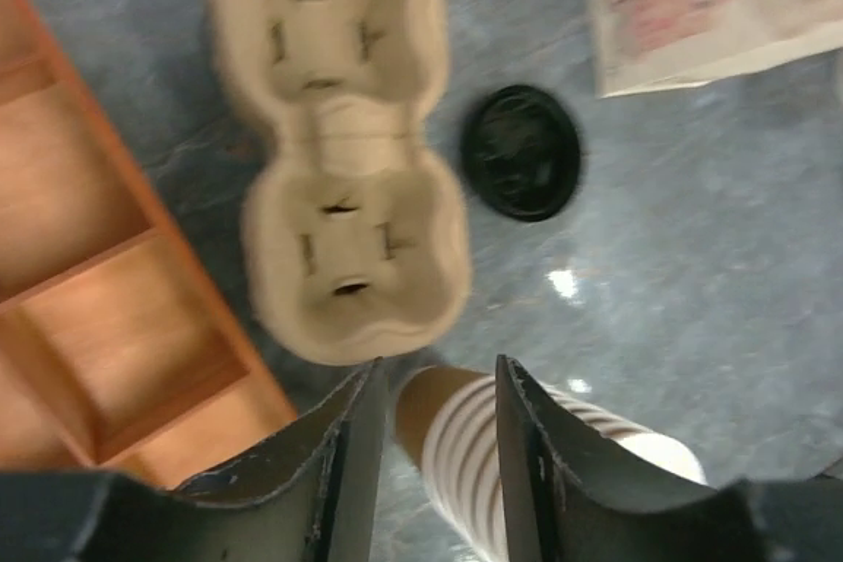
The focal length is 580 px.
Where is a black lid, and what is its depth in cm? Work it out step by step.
Position in the image: (522, 155)
Opposite edges: (521, 85), (521, 221)
Size in the image = 221 - 85 = 136 px
Real size ≈ 8.8 cm
Distance from the camera = focal length * real size / size in the image = 580 * 8.8 / 136 = 37.5 cm
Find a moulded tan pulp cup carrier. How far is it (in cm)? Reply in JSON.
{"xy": [330, 35], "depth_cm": 27.9}
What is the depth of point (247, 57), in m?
0.250
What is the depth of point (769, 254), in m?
0.529
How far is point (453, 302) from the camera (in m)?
0.298
